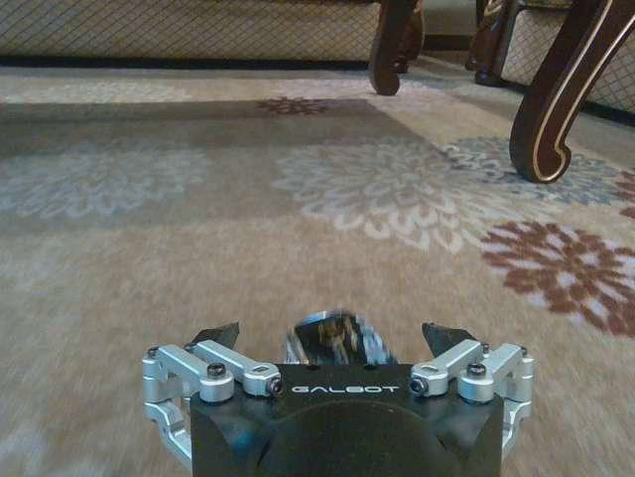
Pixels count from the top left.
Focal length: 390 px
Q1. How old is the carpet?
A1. The photo can't show the carpet's age, so I can't tell.

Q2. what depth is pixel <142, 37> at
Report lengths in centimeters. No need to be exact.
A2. 140 centimetres

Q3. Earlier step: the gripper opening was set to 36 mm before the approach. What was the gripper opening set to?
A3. 36 mm

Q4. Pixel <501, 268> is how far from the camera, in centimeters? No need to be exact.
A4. 44 centimetres

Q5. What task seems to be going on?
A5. The gripper seems to be picking up a shiny item from the carpet.

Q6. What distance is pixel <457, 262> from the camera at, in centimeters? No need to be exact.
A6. 44 centimetres

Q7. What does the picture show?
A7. A robot gripper is held low over a beige floral carpet, with a shiny crumpled-looking item between its jaws and curved dark wooden furniture legs in the background.

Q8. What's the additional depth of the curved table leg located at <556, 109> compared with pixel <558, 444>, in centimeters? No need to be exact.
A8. 34 centimetres

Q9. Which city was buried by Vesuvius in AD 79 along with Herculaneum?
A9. Pompeii was buried along with Herculaneum.

